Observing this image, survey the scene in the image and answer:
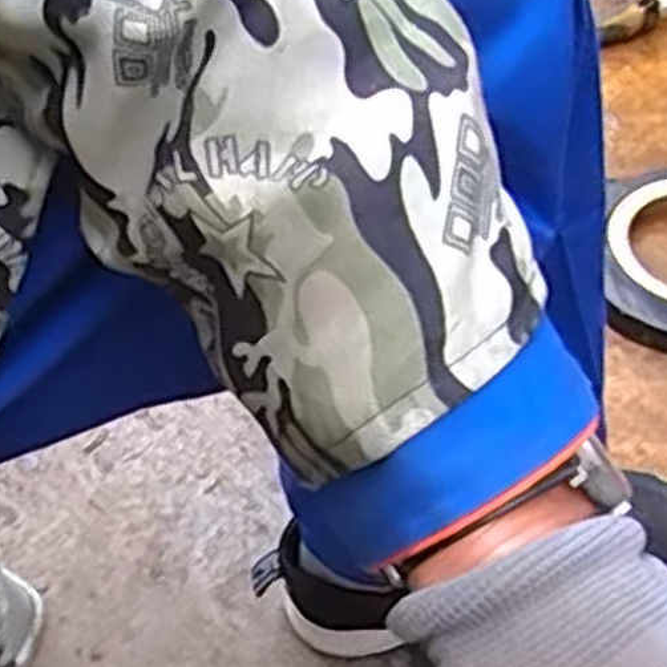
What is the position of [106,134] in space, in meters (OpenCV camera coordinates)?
(-0.057, -0.050, 0.268)

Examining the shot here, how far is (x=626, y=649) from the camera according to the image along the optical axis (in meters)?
0.22

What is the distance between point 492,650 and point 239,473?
554 mm

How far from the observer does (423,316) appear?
24.5 centimetres

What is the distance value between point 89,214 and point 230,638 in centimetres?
48.6

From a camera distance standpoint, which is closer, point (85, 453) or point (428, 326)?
point (428, 326)

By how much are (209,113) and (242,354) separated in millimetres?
60

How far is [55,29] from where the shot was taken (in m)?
0.26

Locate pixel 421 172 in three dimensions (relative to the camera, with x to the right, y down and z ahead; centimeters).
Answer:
(2.1, -3.8, 24.9)

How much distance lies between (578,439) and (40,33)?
16.8 centimetres

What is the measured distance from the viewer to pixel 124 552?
750mm

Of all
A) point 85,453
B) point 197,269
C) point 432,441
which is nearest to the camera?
point 432,441

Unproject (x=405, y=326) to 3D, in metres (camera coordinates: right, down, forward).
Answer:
(0.017, -0.002, 0.244)

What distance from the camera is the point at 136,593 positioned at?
734 millimetres

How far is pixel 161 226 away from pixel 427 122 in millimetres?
70

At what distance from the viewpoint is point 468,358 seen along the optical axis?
0.24m

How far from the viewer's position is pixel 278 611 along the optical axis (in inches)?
28.19

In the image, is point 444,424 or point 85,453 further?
point 85,453

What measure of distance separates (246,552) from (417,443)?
0.53 m

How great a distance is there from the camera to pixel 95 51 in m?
0.26

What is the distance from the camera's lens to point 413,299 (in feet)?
0.81

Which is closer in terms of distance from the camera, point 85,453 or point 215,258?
point 215,258

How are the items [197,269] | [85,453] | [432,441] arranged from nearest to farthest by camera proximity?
1. [432,441]
2. [197,269]
3. [85,453]
